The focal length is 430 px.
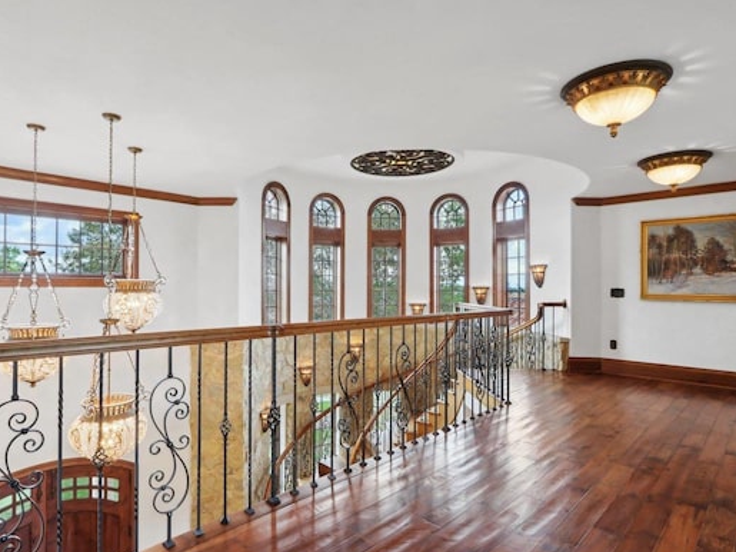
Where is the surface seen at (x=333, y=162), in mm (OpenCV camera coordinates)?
(-584, -1908, 7272)

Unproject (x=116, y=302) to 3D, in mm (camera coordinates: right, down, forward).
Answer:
(-2089, 218, 3515)

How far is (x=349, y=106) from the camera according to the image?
10.7 ft

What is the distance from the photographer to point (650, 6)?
2.15 metres

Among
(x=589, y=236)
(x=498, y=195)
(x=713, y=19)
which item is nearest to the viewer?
(x=713, y=19)

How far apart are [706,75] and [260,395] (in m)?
6.21

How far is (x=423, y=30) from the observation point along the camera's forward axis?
7.58ft

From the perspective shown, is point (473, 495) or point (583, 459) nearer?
point (473, 495)

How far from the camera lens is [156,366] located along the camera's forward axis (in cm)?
586

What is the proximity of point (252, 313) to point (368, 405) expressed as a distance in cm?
269

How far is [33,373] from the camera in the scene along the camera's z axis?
301 centimetres

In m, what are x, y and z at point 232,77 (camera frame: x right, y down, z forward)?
(-0.89, -1.29, 2.81)

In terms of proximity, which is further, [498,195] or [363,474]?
[498,195]

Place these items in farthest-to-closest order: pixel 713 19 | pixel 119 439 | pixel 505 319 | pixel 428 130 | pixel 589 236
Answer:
1. pixel 589 236
2. pixel 505 319
3. pixel 428 130
4. pixel 119 439
5. pixel 713 19

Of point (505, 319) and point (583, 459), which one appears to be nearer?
point (583, 459)

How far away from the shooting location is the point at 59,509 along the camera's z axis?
1762mm

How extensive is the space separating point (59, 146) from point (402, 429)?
4.12 m

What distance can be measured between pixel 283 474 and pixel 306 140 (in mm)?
5465

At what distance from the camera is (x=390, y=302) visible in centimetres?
879

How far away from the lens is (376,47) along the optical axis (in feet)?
8.10

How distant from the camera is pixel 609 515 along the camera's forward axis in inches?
95.1

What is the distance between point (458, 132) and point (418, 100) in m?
0.74

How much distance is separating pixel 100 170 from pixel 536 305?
670 centimetres
